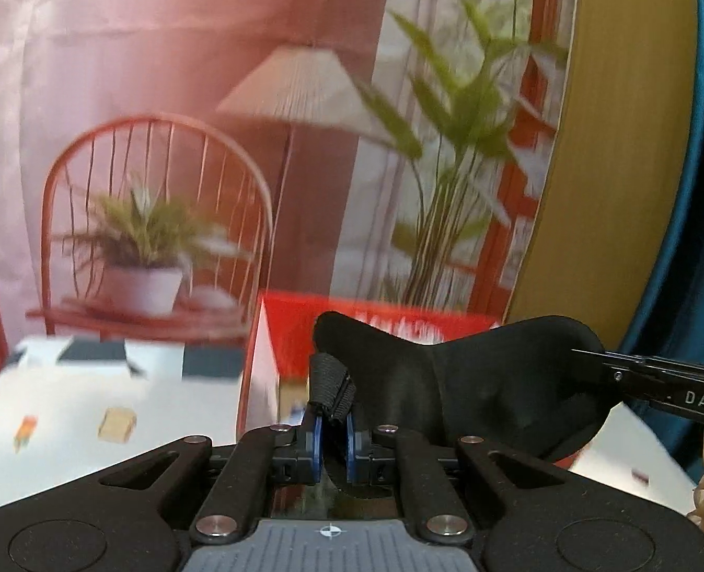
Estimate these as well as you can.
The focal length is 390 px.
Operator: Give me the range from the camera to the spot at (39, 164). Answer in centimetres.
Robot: Depth: 46.6 centimetres.
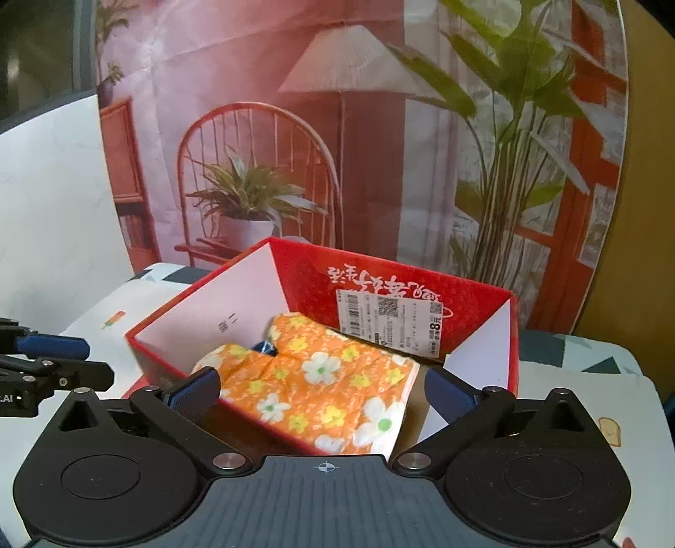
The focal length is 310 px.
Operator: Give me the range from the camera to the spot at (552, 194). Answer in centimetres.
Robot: Depth: 39.8 centimetres.
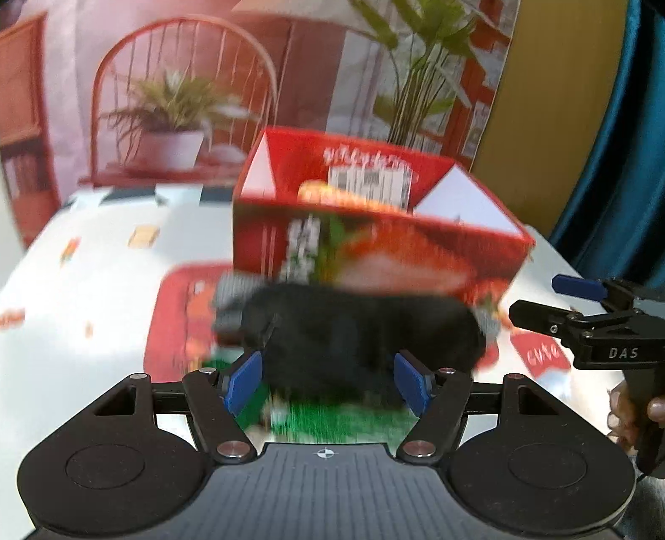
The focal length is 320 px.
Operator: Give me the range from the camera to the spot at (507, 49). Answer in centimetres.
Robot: Depth: 53.8 centimetres.
